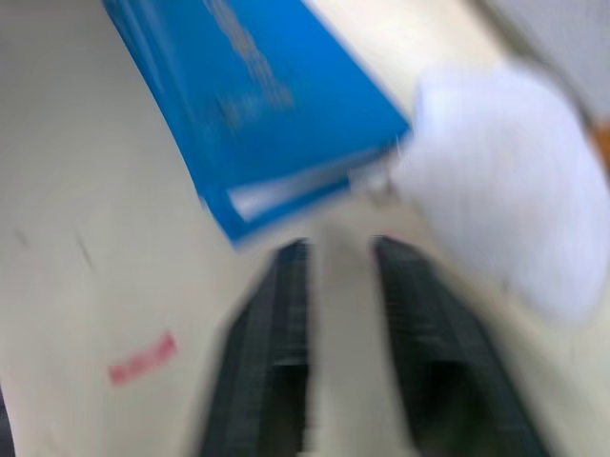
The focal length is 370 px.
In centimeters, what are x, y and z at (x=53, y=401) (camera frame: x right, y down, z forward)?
(-7.2, 5.0, 10.6)

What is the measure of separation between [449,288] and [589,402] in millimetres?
78

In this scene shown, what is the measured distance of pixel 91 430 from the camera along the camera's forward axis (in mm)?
102

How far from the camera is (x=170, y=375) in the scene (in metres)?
0.111

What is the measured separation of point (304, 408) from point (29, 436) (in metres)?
0.086

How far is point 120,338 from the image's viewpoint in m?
0.116

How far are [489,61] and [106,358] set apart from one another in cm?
20.1

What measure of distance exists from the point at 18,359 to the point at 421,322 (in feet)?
0.381

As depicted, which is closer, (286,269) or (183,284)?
(286,269)

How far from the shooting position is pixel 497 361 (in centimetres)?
6.2

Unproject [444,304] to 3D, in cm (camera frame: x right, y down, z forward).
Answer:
(2.6, 1.5, 7.1)

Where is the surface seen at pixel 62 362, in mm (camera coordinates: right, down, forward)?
(-73, 41, 111)

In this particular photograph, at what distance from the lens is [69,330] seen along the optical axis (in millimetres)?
116

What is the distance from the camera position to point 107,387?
0.355 ft

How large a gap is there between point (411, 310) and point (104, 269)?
104 millimetres

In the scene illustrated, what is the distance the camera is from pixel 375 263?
0.089 meters

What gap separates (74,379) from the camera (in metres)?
0.109

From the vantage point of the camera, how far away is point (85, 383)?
0.356 ft

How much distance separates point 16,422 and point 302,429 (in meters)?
0.087

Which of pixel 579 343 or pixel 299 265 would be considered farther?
pixel 579 343

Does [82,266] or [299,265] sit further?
[82,266]
